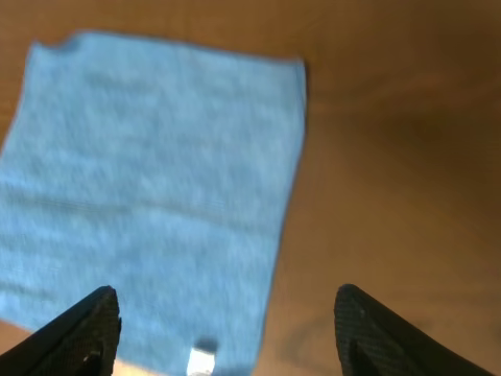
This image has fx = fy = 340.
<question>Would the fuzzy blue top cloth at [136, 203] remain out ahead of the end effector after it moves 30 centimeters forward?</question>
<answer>No.</answer>
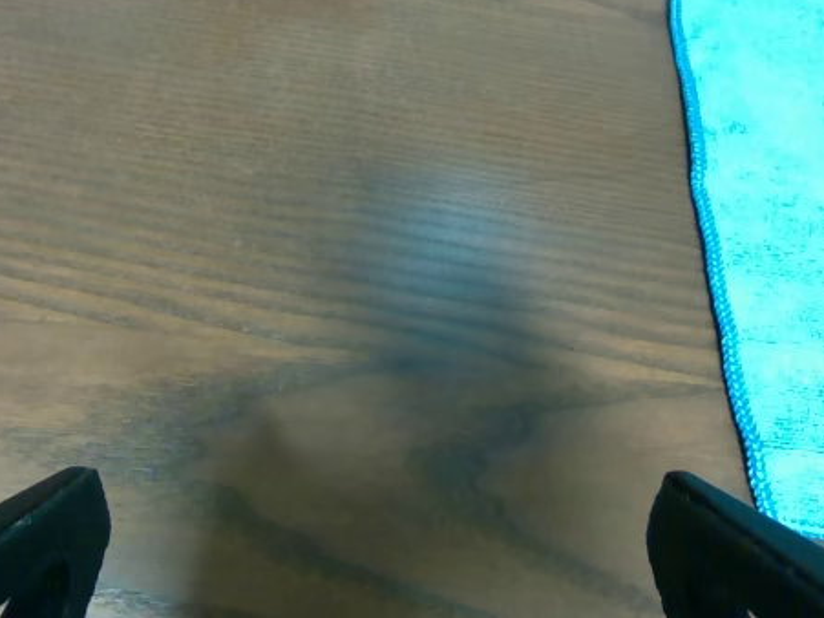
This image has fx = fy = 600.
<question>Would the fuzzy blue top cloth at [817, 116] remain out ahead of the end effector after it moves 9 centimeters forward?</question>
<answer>Yes.</answer>
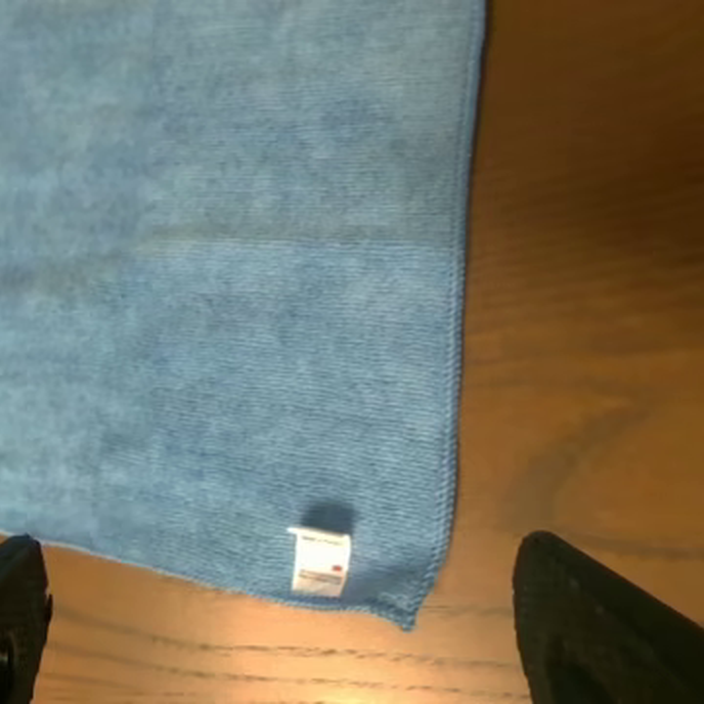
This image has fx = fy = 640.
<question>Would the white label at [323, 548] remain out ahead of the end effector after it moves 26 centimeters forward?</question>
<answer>No.</answer>
